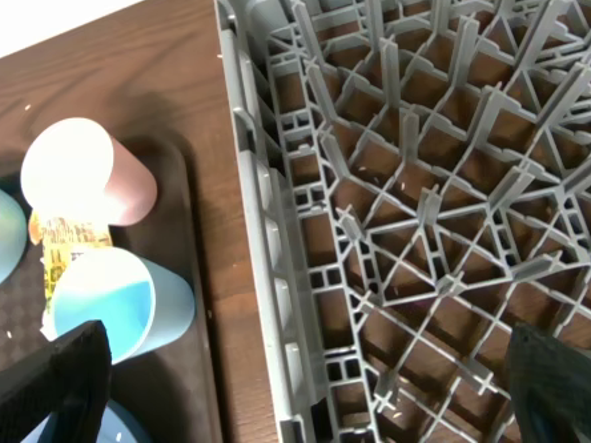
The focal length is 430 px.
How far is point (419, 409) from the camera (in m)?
0.294
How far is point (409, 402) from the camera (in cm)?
29.7
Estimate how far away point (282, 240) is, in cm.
29.5
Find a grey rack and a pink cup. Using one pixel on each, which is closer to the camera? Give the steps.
Grey rack: pixel (485, 108), depth ≈ 27.4 cm
Pink cup: pixel (88, 182), depth ≈ 32.0 cm
Compare the depths: 27.4 < 32.0
Answer: grey rack
